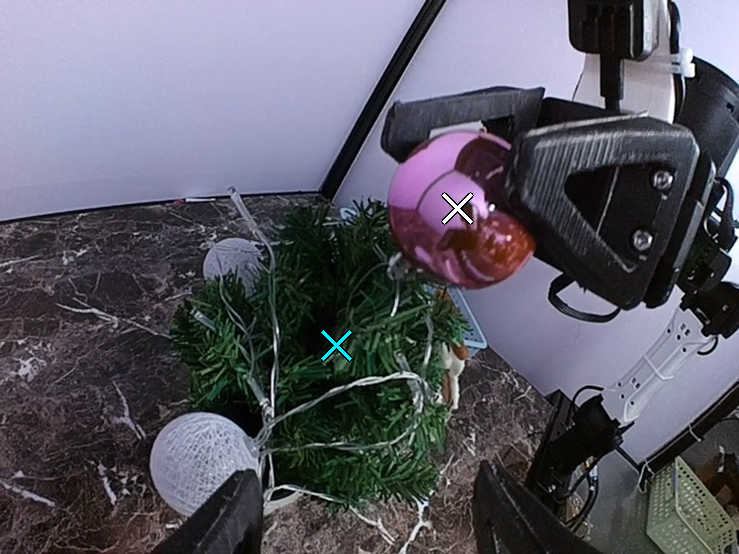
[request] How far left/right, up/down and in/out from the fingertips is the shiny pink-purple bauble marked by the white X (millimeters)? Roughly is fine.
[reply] right by 22, up by 63, forward by 35
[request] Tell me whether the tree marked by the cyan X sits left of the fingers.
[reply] yes
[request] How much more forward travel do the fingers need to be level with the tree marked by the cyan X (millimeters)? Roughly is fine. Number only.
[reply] 84
